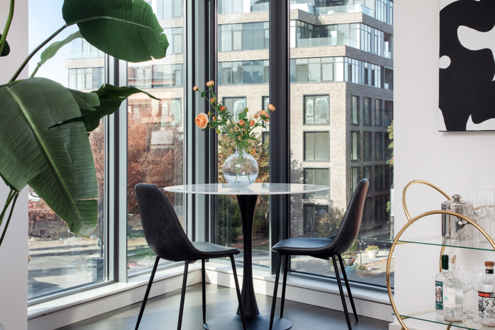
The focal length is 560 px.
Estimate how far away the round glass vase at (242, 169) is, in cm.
358.2
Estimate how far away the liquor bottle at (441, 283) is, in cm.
255.9
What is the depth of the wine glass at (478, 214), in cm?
271.3
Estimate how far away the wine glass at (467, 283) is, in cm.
256.6
